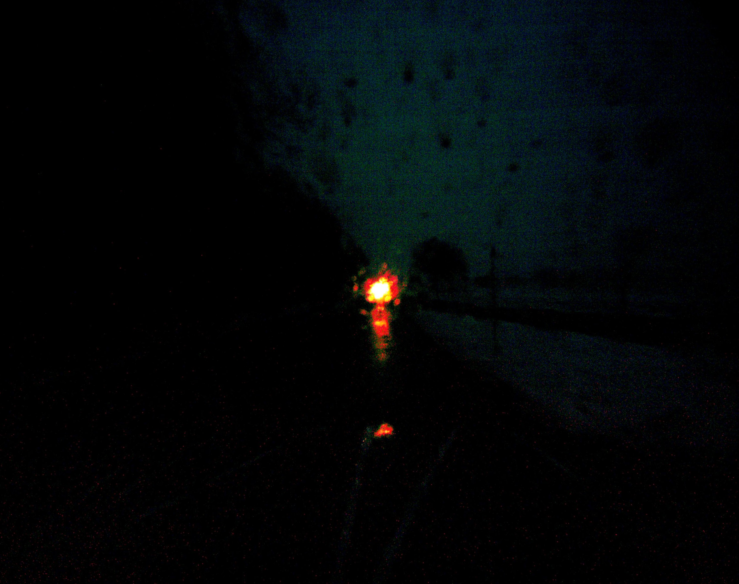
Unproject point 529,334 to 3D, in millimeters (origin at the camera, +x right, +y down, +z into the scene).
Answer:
(4704, 1161, 7691)

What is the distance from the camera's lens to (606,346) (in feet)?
19.7

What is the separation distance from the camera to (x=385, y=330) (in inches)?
420

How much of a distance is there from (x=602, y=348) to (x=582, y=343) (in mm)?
642

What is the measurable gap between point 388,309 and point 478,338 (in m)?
13.6

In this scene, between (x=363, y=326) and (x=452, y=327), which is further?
(x=363, y=326)

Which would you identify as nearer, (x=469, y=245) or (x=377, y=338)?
(x=377, y=338)

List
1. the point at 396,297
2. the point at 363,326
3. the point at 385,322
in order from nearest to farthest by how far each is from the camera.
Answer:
the point at 363,326, the point at 385,322, the point at 396,297

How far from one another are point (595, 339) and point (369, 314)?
38.9 ft

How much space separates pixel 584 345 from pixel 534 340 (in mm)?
1065

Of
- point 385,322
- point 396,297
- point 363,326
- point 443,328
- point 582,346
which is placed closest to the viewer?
point 582,346

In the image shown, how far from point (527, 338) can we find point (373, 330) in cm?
564

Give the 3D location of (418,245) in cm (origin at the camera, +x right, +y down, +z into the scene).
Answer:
(848, -875, 4579)

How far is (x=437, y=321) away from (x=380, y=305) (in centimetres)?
1487

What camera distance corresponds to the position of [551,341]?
657cm

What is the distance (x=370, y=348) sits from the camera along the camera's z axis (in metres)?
7.68

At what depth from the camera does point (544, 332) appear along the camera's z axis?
26.1 feet

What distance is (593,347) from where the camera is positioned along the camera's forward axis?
5.90m

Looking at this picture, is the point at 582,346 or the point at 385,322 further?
the point at 385,322

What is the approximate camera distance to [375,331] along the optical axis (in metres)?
10.5

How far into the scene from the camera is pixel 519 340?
6.81 m

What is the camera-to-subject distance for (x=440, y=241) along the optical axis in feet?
151

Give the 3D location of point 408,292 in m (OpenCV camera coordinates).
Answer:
(8.10, -0.56, 55.50)
